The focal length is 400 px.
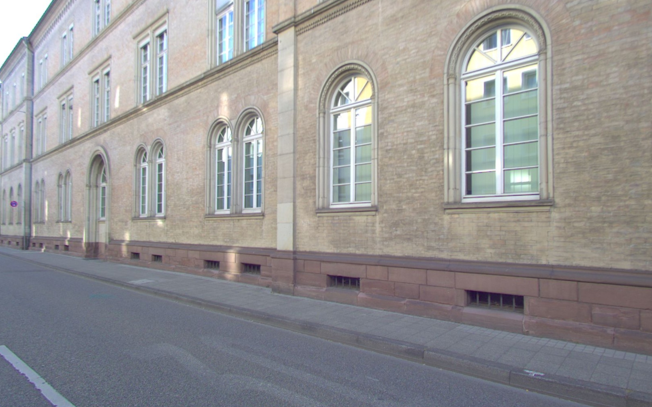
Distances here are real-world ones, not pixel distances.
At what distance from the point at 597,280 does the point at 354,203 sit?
419cm

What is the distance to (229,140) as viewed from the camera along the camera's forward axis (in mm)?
11855

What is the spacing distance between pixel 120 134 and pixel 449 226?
49.1 ft

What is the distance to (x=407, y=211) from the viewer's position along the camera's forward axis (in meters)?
6.99

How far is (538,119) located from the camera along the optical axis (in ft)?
20.8

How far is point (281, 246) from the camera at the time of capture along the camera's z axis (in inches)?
355

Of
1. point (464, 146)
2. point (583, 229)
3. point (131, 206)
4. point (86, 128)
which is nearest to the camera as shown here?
point (583, 229)

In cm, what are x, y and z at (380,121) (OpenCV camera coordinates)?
(99, -145, 747)

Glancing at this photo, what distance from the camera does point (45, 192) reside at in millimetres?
24554

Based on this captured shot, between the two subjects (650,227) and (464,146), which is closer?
(650,227)

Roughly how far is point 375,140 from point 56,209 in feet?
71.9

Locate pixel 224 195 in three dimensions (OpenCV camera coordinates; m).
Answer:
(-2.94, -0.23, 11.65)

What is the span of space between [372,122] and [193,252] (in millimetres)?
7165

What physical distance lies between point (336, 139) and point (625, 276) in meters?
5.48

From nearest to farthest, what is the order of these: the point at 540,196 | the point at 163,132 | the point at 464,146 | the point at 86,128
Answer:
the point at 540,196
the point at 464,146
the point at 163,132
the point at 86,128

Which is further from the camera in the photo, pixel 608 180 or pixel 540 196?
pixel 540 196

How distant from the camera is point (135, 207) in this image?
1554 cm

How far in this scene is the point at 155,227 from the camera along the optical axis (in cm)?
1415

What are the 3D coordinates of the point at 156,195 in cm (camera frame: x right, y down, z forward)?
(-624, -29, 1471)

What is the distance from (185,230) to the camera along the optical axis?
12.7m

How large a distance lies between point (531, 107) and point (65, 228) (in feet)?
76.0

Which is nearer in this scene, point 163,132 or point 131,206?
point 163,132

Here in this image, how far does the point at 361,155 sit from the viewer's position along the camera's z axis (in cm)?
856
